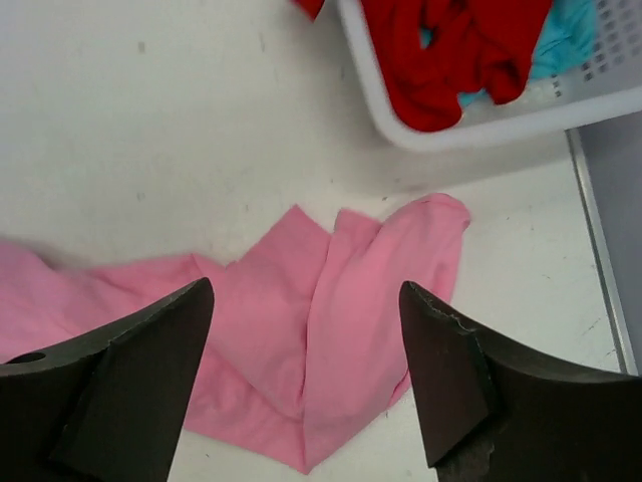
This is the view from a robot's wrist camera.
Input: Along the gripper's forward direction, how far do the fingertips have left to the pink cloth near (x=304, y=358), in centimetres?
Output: 5.5 centimeters.
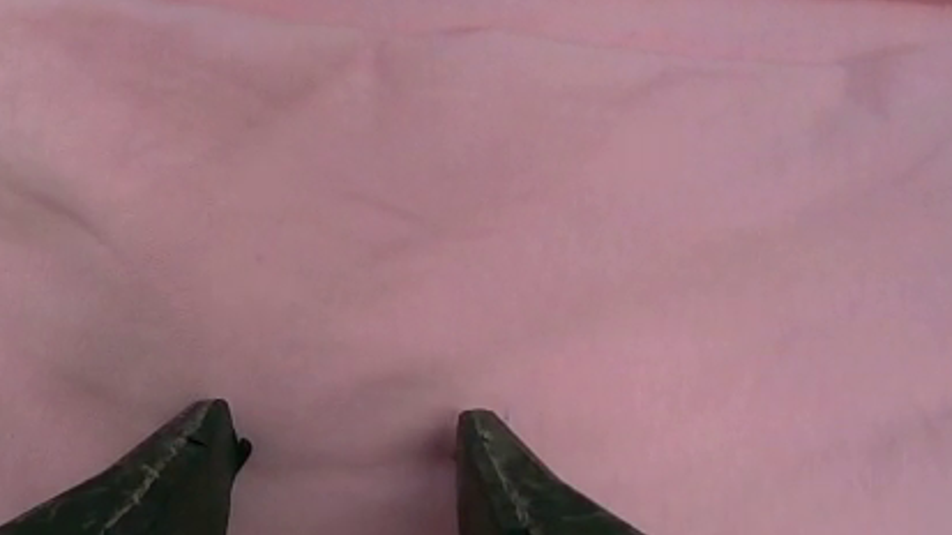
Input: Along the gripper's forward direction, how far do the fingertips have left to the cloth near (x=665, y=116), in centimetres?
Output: 4.8 centimeters.
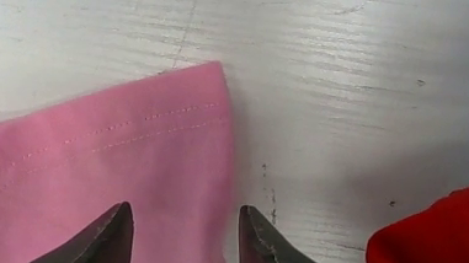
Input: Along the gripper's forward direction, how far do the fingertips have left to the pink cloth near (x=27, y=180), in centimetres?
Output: 3.1 centimeters.
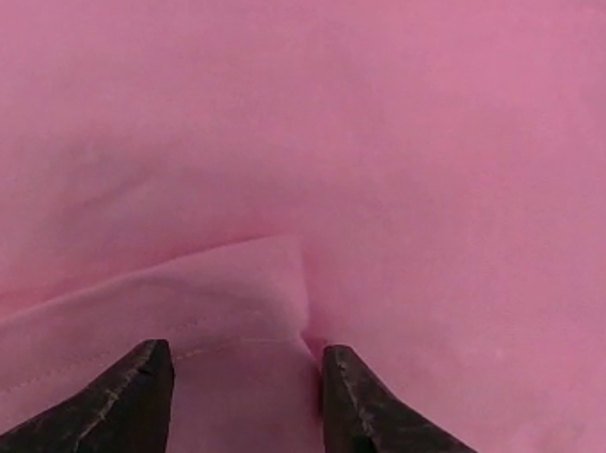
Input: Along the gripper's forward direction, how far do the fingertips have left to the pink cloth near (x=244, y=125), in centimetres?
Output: 4.4 centimeters.
